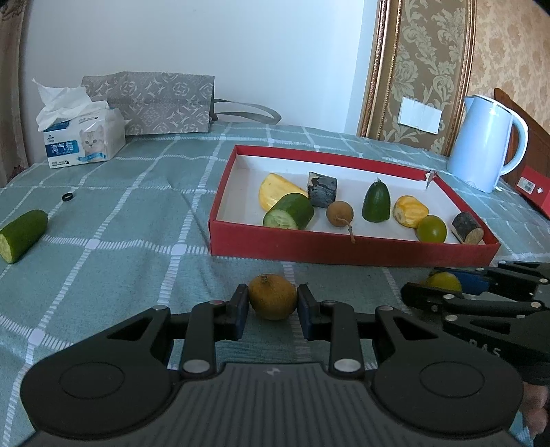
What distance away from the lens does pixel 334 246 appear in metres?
0.20

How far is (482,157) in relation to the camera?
0.46 metres

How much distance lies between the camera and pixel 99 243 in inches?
7.70

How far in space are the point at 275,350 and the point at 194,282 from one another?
0.254ft

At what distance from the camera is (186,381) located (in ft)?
0.17

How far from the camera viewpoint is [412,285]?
0.17 m

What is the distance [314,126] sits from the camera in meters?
0.78

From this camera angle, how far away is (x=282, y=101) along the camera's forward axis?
728 mm

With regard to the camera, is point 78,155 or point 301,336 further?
point 78,155

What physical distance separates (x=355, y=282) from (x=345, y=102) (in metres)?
0.73

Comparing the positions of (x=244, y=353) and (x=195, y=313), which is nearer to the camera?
(x=195, y=313)

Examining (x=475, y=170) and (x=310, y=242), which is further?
(x=475, y=170)

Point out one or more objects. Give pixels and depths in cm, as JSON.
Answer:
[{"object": "table", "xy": [120, 220], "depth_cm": 22.6}, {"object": "white electric kettle", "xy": [484, 138], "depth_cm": 43.6}, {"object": "patterned paper bag", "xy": [161, 103], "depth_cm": 42.6}, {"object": "tissue pack", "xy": [80, 138], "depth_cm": 30.2}]

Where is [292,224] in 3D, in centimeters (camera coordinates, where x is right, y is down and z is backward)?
(1.6, -0.4, -20.9)

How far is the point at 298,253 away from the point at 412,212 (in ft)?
0.53

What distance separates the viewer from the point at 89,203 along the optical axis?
0.24 m

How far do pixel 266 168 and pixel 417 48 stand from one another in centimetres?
68.7

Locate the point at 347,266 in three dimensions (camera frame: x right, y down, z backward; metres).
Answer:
(0.063, 0.032, -0.213)
